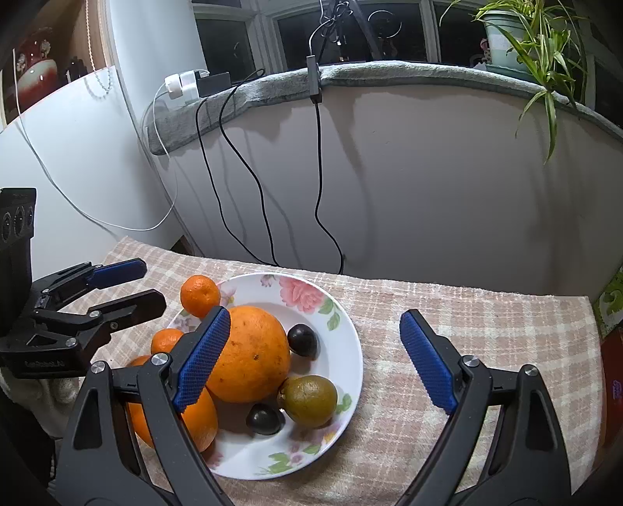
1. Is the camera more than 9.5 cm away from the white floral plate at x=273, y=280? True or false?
True
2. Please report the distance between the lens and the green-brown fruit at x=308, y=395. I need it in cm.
Looks like 11.5 cm.
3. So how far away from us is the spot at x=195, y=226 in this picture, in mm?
Roughly 585 mm.
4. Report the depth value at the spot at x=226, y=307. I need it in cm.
The depth is 21.2 cm.
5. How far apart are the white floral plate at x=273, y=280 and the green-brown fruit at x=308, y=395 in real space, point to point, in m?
Just about 0.116 m.
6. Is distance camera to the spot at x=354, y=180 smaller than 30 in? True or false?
True
